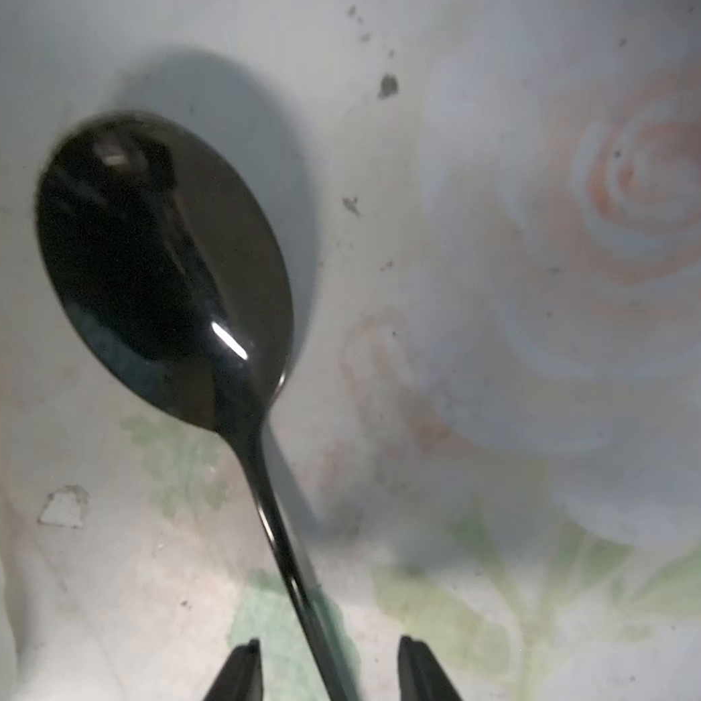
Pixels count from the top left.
Along the approach axis only, how far from the fingertips to the silver spoon at pixel <158, 243> (cm)? Return JSON.

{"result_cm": 1.9}

right of the claw: the silver spoon at pixel <158, 243>? Return JSON.

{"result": false}

In the picture from the camera on the wrist, what's the up/down difference between the silver spoon at pixel <158, 243> and the gripper's direction line (cm)? Return JSON. Positive means up.

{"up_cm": 7.5}

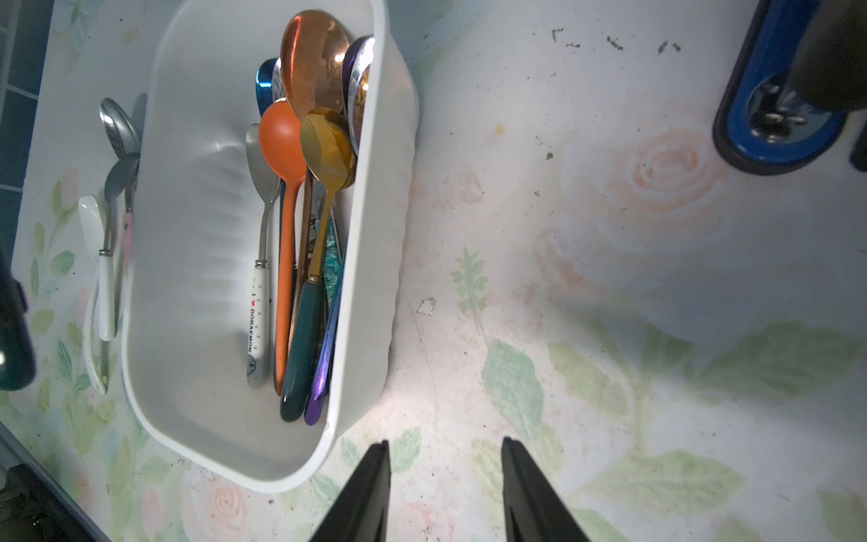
Along the approach axis only, how far from the fingertips to the white storage box at pixel <197, 405> (cm)? Return JSON.

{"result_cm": 7.2}

right of the claw: the white storage box at pixel <197, 405>? Return JSON.

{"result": false}

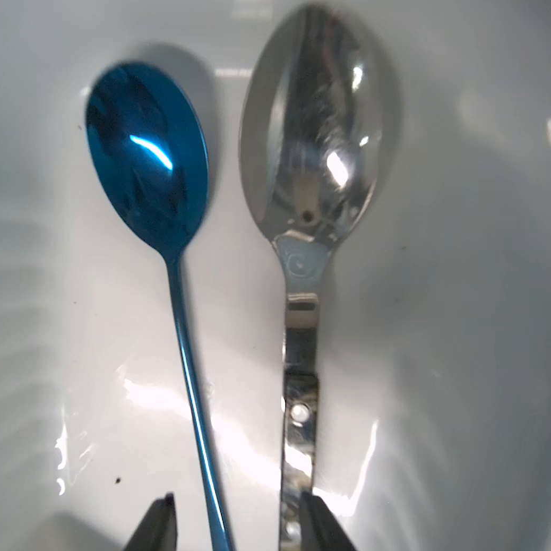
Along the approach axis only, how far from the fingertips to the blue spoon at pixel <144, 131> (cm)? Return JSON.

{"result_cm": 6.6}

right of the claw: the big steel spoon at pixel <310, 120>? Return JSON.

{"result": true}

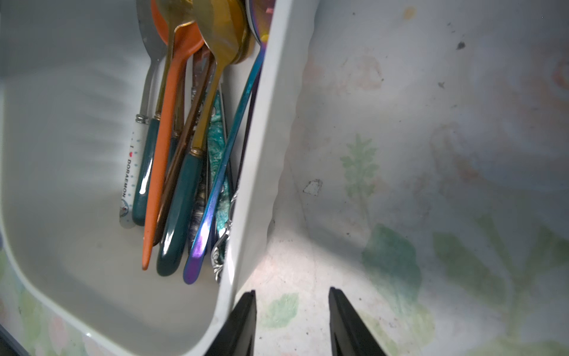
Along the approach axis only, how far from the fingertips to the white storage box at pixel <76, 61> (cm)? Return JSON.

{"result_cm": 8.2}

right of the claw: the white storage box at pixel <76, 61>? Return JSON.

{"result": false}

